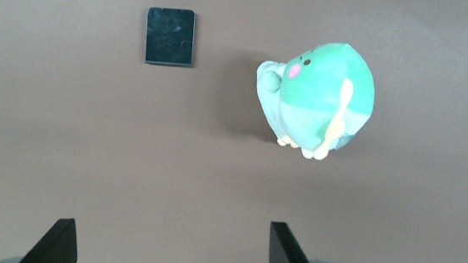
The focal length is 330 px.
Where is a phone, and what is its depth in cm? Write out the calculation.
Pixel: (170, 26)
Opposite edges: (168, 65), (171, 9)
Size in the image = sqrt((171 - 168)**2 + (65 - 9)**2) = 56 px
Actual size ~ 8.5 cm
Distance = focal length * actual size / size in the image = 330 * 8.5 / 56 = 50.1 cm
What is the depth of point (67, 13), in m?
0.51
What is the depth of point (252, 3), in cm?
50.0
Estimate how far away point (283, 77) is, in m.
0.39
